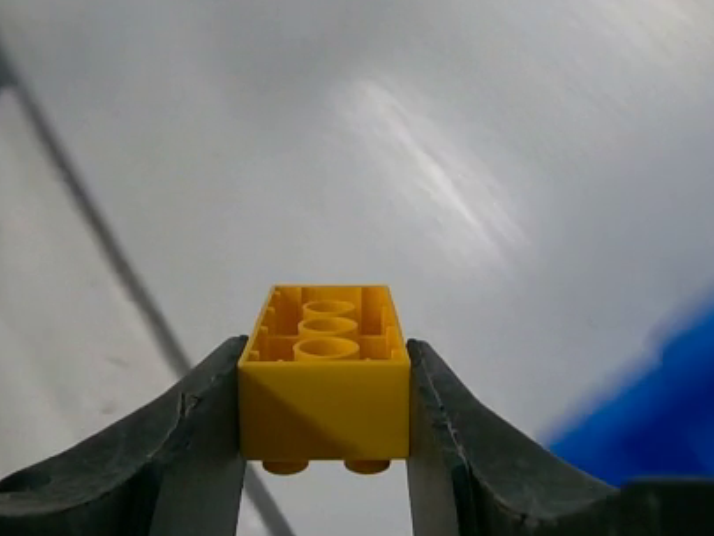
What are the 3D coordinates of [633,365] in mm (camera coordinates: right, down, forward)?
(124, 44, 309)

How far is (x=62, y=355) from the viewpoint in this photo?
53.2 cm

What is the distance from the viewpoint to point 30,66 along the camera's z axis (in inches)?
21.17

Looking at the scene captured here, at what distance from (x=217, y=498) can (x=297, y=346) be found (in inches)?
1.48

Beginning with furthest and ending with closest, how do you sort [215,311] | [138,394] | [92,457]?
[138,394], [215,311], [92,457]

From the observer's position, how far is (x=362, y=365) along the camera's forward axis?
0.408 feet

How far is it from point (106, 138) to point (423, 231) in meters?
0.260

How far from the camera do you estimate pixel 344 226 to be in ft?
1.274

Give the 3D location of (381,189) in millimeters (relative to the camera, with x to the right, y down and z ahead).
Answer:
(13, -42, 374)

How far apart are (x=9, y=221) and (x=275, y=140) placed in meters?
0.279

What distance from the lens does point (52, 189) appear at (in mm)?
520

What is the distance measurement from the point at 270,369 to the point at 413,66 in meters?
0.271

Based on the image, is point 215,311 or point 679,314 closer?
point 679,314

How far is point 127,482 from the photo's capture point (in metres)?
0.074

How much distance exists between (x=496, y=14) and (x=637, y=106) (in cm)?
8.3

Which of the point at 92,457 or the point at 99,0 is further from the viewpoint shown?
the point at 99,0

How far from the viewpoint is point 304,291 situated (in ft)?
0.593

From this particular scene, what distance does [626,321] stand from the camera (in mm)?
310

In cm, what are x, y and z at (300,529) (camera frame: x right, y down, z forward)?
(-3.4, 15.7, 41.3)

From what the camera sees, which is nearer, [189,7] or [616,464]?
[616,464]

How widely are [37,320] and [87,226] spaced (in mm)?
106

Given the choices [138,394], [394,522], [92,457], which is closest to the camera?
[92,457]

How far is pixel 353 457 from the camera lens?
128 mm
